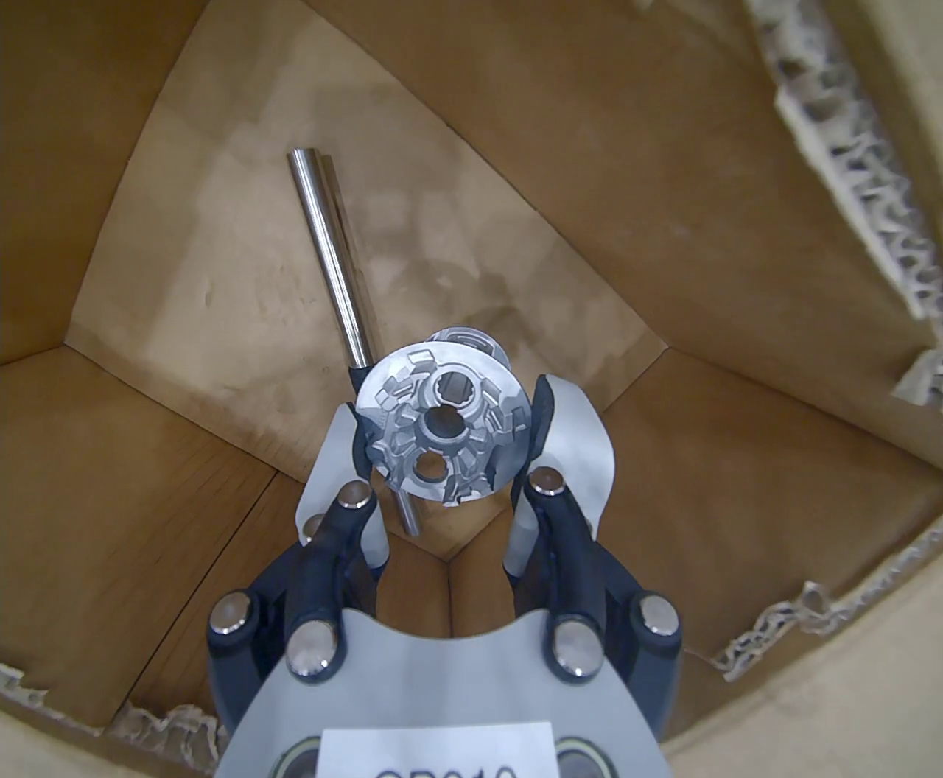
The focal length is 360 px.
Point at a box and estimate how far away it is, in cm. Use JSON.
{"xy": [738, 184], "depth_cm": 6.2}
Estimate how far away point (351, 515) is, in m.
0.081
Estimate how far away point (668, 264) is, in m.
0.114
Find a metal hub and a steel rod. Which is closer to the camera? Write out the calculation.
Metal hub: at (442, 429), depth ≈ 10.3 cm
Steel rod: at (333, 250), depth ≈ 16.8 cm
Comparison: 10.3 < 16.8
Closer to the camera: metal hub
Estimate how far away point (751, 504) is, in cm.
12.5
